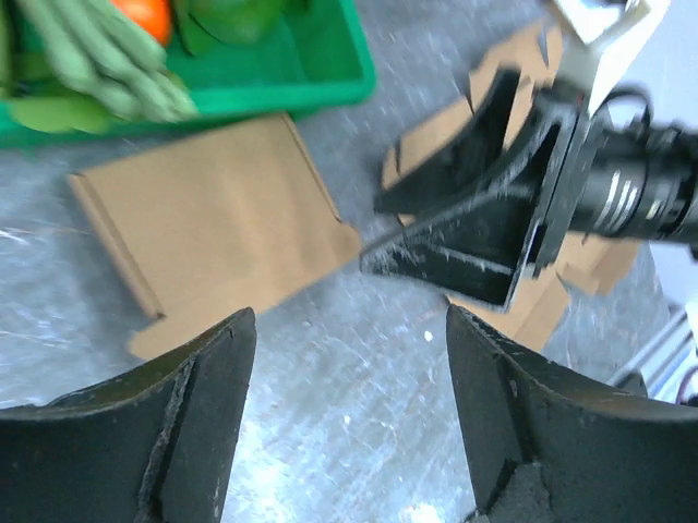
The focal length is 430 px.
**Can you tell me whether point (486, 470) or point (666, 46) is closer to the camera?**
point (486, 470)

**Check whether point (549, 283) lies at a greater depth than point (653, 84). Write 1 for yes and 0 for no.**
0

**Of point (323, 207) and point (113, 218), which is a longer way from the camera?**
point (323, 207)

